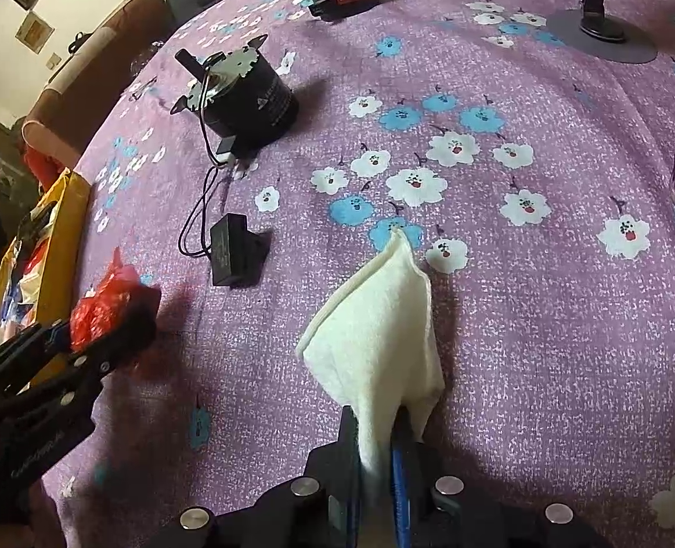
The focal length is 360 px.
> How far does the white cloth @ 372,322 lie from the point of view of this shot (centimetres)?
The distance from the camera to the white cloth @ 372,322 is 11.1cm.
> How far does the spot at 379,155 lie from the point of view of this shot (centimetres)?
The distance from the camera to the spot at 379,155 is 17.4cm.
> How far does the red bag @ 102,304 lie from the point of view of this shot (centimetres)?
The distance from the camera to the red bag @ 102,304 is 16.2cm.
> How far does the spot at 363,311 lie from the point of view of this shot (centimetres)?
The distance from the camera to the spot at 363,311 is 11.6cm.
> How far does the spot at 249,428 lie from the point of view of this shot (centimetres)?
The distance from the camera to the spot at 249,428 is 14.4cm.
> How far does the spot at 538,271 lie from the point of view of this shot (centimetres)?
The distance from the camera to the spot at 538,271 is 11.9cm.
